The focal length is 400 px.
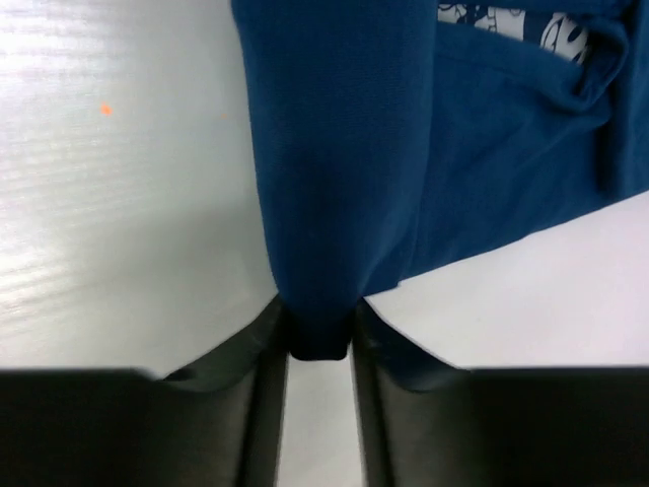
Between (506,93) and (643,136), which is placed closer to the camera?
(506,93)

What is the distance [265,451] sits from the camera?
83 mm

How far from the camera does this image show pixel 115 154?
4.89 inches

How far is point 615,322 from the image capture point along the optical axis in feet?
1.07

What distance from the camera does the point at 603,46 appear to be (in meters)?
0.21

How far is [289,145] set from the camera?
0.411 feet

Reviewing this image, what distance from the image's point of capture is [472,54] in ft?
0.57

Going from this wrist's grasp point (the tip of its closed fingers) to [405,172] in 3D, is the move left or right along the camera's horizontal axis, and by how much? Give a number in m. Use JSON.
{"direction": "right", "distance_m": 0.032}

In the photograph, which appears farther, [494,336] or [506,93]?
[494,336]

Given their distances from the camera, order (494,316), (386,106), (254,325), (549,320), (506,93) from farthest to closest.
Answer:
1. (549,320)
2. (494,316)
3. (506,93)
4. (386,106)
5. (254,325)

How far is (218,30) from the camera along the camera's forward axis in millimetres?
132

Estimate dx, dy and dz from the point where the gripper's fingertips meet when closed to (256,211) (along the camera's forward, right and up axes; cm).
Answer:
(0.2, -2.3, 3.3)

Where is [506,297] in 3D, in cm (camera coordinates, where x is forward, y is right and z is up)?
(24.2, 11.3, -3.3)

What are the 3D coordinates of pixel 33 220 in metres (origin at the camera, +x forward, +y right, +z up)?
(0.117, -0.086, 0.007)

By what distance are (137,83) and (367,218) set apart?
8.5 centimetres

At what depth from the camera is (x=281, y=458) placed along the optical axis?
179 millimetres

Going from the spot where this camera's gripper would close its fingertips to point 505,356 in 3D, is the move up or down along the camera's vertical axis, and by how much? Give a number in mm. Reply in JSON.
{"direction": "down", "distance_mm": 51}

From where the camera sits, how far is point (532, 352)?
26.9cm

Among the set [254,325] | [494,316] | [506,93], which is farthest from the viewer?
[494,316]

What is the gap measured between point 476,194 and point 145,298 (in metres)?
0.15

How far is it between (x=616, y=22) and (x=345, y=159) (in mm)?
185

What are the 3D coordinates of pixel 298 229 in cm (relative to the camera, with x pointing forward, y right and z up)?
(12.7, -0.8, 0.5)

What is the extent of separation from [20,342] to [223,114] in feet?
0.32

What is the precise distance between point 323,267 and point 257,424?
60mm

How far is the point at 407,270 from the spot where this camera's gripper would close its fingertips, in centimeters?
5.5

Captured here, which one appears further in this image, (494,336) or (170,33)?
(494,336)

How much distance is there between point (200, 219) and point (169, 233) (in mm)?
11
